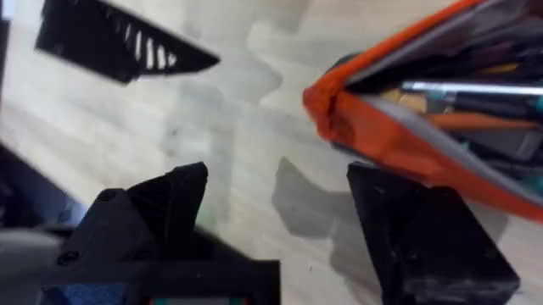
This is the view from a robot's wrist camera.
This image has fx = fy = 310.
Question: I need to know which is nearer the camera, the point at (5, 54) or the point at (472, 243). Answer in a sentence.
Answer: The nearer to the camera, of the point at (5, 54) and the point at (472, 243), is the point at (472, 243).

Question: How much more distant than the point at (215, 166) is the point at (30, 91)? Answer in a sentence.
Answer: The additional distance from the camera to the point at (30, 91), beyond the point at (215, 166), is 0.207 metres.

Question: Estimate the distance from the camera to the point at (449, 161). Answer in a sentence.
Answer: The distance from the camera to the point at (449, 161) is 0.166 metres.

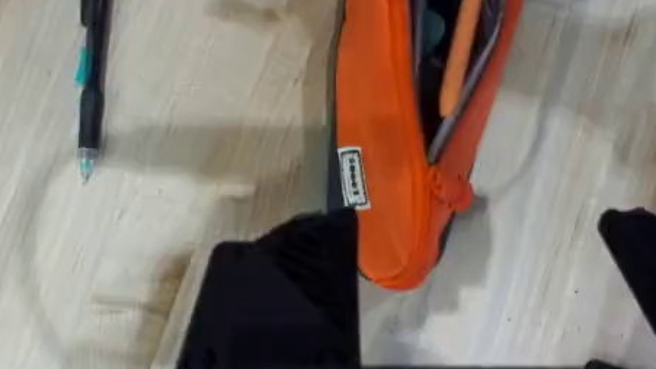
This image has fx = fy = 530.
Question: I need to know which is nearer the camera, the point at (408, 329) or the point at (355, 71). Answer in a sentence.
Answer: The nearer to the camera, of the point at (408, 329) and the point at (355, 71), is the point at (355, 71).

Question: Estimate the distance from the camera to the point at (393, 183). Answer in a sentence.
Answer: The distance from the camera to the point at (393, 183) is 0.277 metres.

